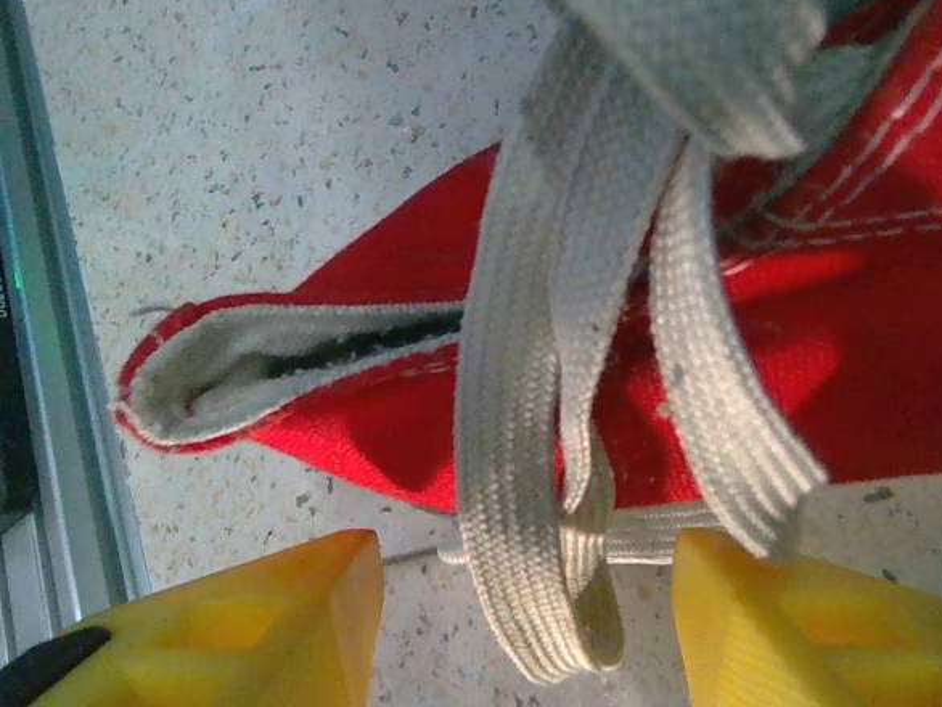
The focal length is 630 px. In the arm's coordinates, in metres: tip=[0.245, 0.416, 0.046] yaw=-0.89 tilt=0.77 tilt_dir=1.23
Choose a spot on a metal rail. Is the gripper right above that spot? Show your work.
Metal rail: at (49, 418)
Going straight down, the gripper lands at: (526, 561)
Offset right in the picture: about -0.209 m
Offset up in the picture: about 0.026 m
Picture right, in the arm's axes = (cos(yaw), sin(yaw)) = (cos(-0.89), sin(-0.89)) = (0.629, -0.777)
Picture up, in the arm's axes = (-sin(yaw), cos(yaw)) = (0.777, 0.629)
Move = offset right * picture right + offset up * picture up = -0.209 * (0.629, -0.777) + 0.026 * (0.777, 0.629) = (-0.111, 0.179) m
Target = tip + move = (0.245, 0.416) + (-0.111, 0.179) = (0.134, 0.595) m
Distance to move = sqrt((-0.111)^2 + 0.179^2) = 0.211 m
Lined up (within 0.02 m)? 0.211 >= 0.02, so no
